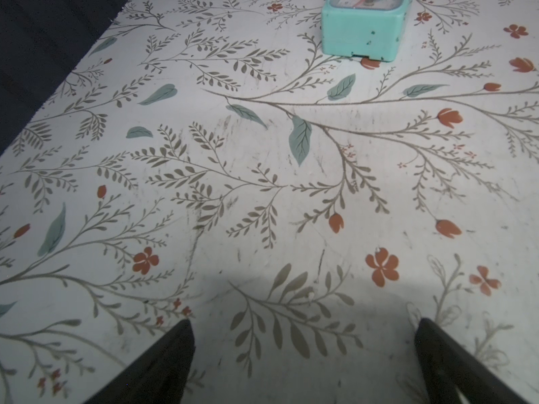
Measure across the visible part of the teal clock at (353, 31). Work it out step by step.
Real span ~ 5.8 cm
Edge pixels: (321, 31), (401, 31)
Apparent span = 401 - 321 = 80 px
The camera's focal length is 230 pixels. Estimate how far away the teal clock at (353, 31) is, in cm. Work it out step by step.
Depth = focal length * real span / apparent span = 230 * 5.8 / 80 = 16.7 cm
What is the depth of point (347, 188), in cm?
13.3
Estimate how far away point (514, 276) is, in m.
0.104
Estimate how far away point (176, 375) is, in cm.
8.3
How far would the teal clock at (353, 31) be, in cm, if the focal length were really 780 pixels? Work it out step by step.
Depth = focal length * real span / apparent span = 780 * 5.8 / 80 = 56.5 cm
